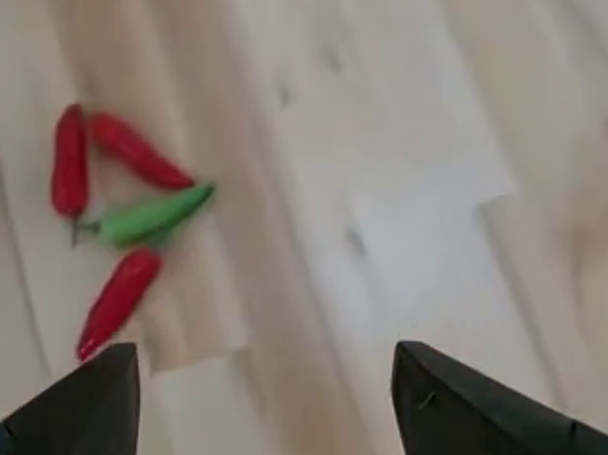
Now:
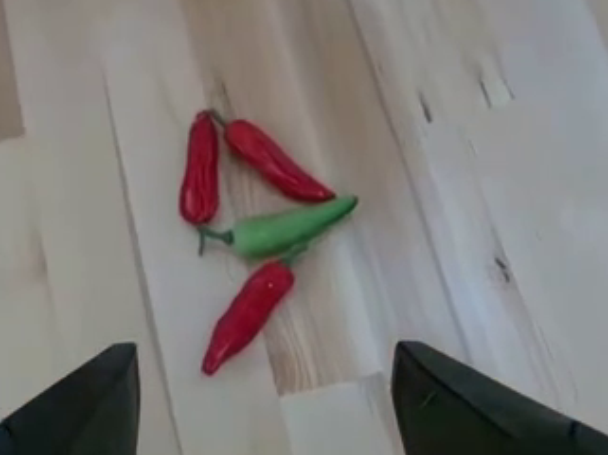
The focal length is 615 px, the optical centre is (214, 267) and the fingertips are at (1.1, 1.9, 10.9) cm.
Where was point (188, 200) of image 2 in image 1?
[59, 192]
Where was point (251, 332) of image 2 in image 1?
[122, 317]
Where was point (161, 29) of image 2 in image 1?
[32, 32]
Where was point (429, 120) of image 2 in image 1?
[285, 103]
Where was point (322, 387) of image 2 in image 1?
[191, 364]
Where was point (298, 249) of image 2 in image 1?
[162, 235]
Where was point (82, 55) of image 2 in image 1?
out of view
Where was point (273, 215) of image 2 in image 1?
[139, 203]
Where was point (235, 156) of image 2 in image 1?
[103, 148]
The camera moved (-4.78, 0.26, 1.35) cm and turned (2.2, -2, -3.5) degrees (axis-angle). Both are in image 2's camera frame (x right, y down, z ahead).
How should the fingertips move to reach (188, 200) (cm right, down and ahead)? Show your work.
Same point in image 1: (59, 192)
Lens distortion: small
Without the rotation = (59, 192) rotated by (-2.2, 2, 3.5) degrees = (86, 208)
Shift in x = 86 - 188 = -102 px
Pixels from centre = 86 - 214 = -128 px
Depth = (focal length · move right - pixels from centre · move ahead) / shift = (615 · (-4.78) - (-128) · 1.35) / (-102) = (-2939.7 - (-172.8)) / (-102) = -2766.9 / (-102) = 27.1 cm
Right of the camera = (x - centre x) · depth / focal length = (188 - 214) · 27.1 / 615 = -1.1 cm
Down from the camera = (y - centre y) · depth / focal length = (200 - 267) · 27.1 / 615 = -3.0 cm
Offset = (right, down, depth) - fingertips = (-1.1, -3.0, 27.1) - (1.1, 1.9, 10.9) = (-2.2, -4.9, 16.2) cm
Between the fingers? no
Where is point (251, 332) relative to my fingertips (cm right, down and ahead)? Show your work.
Same point in image 1: (122, 317)
Lens distortion: small
Without the rotation = (122, 317) rotated by (-2.2, 2, 3.5) degrees = (140, 335)
Shift in x = 140 - 251 = -111 px
Pixels from centre = 140 - 214 = -74 px
Depth = (focal length · move right - pixels from centre · move ahead) / shift = (615 · (-4.78) - (-74) · 1.35) / (-111) = (-2939.7 - (-99.9)) / (-111) = -2839.8 / (-111) = 25.6 cm
Right of the camera = (x - centre x) · depth / focal length = (251 - 214) · 25.6 / 615 = 1.5 cm
Down from the camera = (y - centre y) · depth / focal length = (332 - 267) · 25.6 / 615 = 2.7 cm
Offset = (right, down, depth) - fingertips = (1.5, 2.7, 25.6) - (1.1, 1.9, 10.9) = (0.4, 0.8, 14.7) cm
Between the fingers? no
